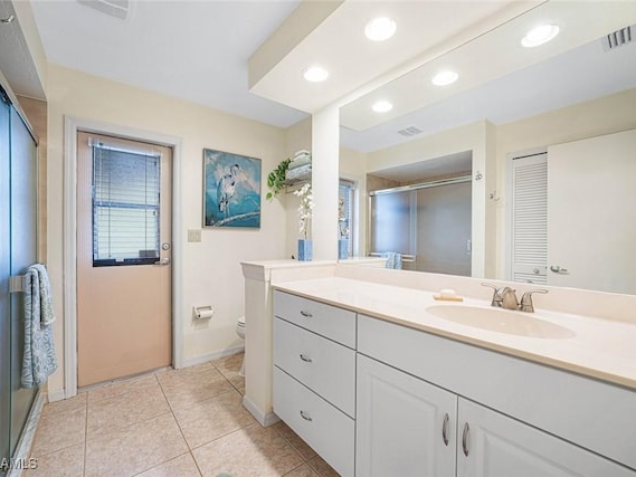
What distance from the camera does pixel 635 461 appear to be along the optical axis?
1.83 feet

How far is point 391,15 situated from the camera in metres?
1.27

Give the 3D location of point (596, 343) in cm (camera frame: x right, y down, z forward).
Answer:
(74, 28, 75)

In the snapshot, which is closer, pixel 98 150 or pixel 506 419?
pixel 506 419

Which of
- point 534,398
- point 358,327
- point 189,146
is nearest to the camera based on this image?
point 534,398

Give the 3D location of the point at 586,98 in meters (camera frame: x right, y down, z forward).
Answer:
(1.01, -0.53, 1.06)

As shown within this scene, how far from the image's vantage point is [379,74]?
1.72 metres

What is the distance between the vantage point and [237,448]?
1.49 metres

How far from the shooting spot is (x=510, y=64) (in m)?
1.27

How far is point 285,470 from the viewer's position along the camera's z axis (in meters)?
1.35

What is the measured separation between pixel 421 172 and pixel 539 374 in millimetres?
1169

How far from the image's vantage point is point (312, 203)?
2.20 m

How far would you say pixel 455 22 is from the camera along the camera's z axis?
1.31 m

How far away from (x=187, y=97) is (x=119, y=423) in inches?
95.5

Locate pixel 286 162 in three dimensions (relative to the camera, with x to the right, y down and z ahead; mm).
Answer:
(-324, -784, 2894)

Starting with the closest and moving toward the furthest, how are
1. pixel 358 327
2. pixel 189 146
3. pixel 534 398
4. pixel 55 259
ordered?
1. pixel 534 398
2. pixel 358 327
3. pixel 55 259
4. pixel 189 146

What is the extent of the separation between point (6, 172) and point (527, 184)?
2.30 metres

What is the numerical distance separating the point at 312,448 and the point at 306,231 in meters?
1.70

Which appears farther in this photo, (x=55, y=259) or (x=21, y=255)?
(x=55, y=259)

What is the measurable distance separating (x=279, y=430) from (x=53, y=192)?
2.16 metres

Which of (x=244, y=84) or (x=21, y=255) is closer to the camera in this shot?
(x=21, y=255)

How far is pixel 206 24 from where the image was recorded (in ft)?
5.19

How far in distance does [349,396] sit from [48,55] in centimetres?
273
